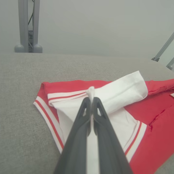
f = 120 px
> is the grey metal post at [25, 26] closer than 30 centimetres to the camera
Nope
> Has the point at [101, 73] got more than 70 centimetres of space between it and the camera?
Nope
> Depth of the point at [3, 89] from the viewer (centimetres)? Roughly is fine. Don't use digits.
Nineteen centimetres
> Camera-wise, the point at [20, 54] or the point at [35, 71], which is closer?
The point at [35, 71]
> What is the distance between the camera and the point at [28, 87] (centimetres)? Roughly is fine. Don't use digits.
Twenty centimetres
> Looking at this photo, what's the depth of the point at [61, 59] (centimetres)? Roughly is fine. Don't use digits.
Thirty-two centimetres
